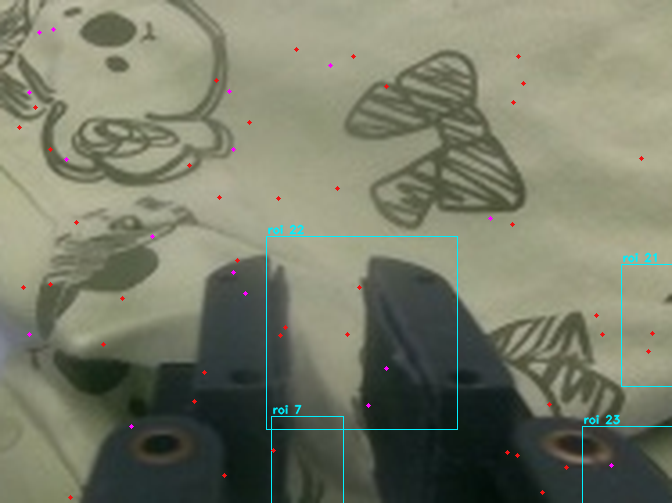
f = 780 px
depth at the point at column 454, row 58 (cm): 18.3
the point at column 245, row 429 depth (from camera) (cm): 7.4
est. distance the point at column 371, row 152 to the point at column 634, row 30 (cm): 6.6
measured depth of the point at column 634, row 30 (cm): 18.5
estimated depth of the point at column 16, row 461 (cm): 12.4
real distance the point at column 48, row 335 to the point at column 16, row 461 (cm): 2.3
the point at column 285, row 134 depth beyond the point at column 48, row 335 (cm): 4.8
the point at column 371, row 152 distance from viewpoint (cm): 17.6
